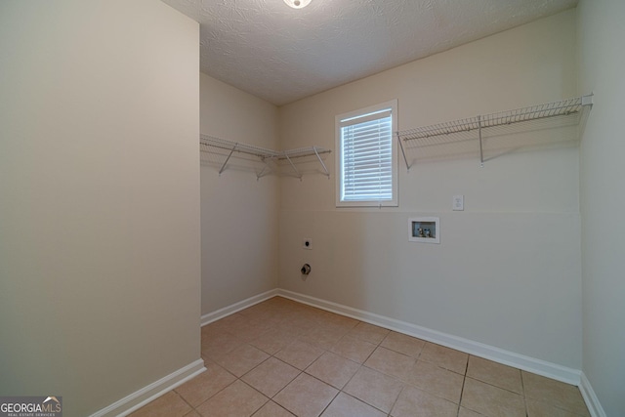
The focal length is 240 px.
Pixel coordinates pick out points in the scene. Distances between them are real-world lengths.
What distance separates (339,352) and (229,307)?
1.26 m

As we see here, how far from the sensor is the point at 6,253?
100 centimetres

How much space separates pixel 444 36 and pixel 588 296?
193 cm

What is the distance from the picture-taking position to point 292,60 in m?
2.08

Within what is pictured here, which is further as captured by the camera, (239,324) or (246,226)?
(246,226)

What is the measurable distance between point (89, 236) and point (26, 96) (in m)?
0.66

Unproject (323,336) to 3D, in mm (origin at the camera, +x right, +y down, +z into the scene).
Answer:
(97, 1108, 2088)

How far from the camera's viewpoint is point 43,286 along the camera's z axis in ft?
3.58

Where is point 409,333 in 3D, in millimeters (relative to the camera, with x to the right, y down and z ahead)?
(845, 1087, 2096)

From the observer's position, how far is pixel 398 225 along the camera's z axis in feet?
7.12

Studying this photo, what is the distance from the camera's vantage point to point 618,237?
3.48 ft

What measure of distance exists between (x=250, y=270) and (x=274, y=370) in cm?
125

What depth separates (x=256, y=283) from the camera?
281 centimetres

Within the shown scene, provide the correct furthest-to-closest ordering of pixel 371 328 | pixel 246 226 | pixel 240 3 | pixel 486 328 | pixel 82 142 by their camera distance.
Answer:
pixel 246 226, pixel 371 328, pixel 486 328, pixel 240 3, pixel 82 142

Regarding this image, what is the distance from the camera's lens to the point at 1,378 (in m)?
1.00

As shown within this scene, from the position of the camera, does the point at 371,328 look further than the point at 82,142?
Yes

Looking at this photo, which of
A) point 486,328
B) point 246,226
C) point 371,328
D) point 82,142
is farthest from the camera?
point 246,226

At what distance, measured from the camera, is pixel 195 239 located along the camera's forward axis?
1.65m

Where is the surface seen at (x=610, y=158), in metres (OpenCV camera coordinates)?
(1.40, -0.23, 1.13)

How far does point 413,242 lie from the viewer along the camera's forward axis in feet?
6.87

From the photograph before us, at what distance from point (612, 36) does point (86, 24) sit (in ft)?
8.18

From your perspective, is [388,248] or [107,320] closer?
[107,320]

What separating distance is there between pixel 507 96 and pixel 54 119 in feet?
8.78
